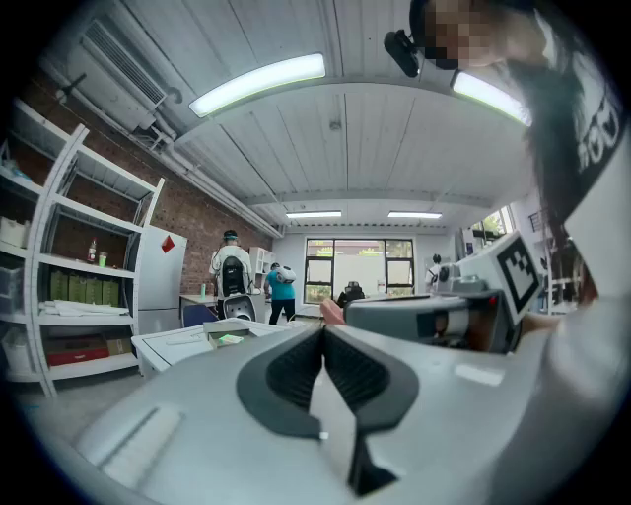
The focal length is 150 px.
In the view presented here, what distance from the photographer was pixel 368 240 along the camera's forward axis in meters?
4.865

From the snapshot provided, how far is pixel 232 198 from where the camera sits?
2528mm

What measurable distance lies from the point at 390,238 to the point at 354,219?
1474 millimetres

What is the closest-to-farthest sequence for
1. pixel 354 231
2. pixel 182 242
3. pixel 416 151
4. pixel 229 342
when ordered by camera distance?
1. pixel 229 342
2. pixel 182 242
3. pixel 416 151
4. pixel 354 231

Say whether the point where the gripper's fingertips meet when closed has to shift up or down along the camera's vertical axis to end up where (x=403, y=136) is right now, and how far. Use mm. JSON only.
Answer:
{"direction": "up", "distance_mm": 1580}

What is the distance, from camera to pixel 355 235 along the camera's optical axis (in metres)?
4.889

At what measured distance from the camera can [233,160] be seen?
2032 mm

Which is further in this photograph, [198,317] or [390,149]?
[390,149]

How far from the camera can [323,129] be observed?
1570 millimetres

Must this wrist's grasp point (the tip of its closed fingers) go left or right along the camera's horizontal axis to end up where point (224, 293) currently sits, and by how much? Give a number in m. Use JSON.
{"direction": "left", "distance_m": 1.084}

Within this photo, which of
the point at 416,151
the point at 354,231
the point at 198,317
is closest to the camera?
the point at 198,317

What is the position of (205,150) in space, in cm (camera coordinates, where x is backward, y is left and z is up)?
(-171.8, 176.8, 159.4)

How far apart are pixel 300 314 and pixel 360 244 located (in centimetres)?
302.7

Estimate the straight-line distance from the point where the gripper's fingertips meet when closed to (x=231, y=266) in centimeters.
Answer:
175.8

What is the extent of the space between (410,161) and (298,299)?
459.6cm

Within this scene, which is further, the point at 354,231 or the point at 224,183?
the point at 354,231

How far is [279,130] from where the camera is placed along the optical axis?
157.7 centimetres

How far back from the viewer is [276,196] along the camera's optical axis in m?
3.079

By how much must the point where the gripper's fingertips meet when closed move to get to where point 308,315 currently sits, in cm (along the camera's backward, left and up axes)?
(-434.6, 34.3, -192.6)

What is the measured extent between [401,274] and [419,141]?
160.31 inches

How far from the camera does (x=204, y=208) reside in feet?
7.632

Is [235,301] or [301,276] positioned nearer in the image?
[235,301]

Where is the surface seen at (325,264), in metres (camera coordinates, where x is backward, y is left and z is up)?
(-4.950, -0.237, -0.423)

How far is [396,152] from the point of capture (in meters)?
1.793

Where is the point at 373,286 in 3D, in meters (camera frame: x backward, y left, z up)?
(-4.656, -1.784, -1.128)

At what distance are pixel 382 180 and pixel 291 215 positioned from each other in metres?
2.017

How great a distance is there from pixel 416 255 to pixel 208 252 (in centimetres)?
566.5
